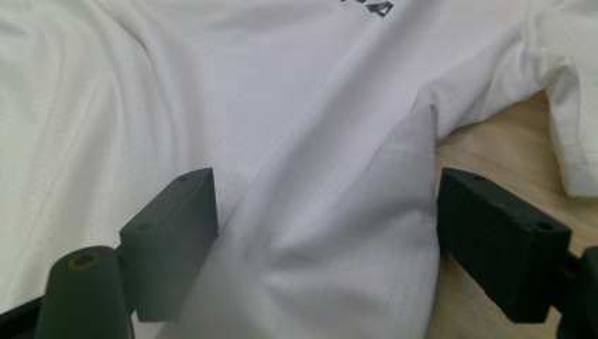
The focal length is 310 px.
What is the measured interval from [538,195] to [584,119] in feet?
0.13

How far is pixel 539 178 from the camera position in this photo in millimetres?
131

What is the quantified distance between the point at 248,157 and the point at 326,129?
0.04 m

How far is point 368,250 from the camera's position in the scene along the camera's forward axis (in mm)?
92

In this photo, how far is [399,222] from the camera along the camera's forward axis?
9.5 centimetres

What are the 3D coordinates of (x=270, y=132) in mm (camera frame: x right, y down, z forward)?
(-13, -17, 138)

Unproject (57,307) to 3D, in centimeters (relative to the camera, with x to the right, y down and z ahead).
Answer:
(-3.9, 2.3, 5.0)

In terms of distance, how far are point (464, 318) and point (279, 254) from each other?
0.225ft

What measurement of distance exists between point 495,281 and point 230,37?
16.6 centimetres

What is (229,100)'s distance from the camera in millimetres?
153

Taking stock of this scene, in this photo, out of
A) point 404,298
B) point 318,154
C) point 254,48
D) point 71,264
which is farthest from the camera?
point 254,48

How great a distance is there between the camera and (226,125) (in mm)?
143

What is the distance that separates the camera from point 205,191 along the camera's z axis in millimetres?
90

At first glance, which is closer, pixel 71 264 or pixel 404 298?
pixel 71 264

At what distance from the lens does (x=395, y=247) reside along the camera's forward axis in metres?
0.09

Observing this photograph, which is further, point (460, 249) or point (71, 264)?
point (460, 249)

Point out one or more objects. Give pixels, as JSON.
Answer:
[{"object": "shirt", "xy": [332, 212]}]

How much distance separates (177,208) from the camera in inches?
2.94
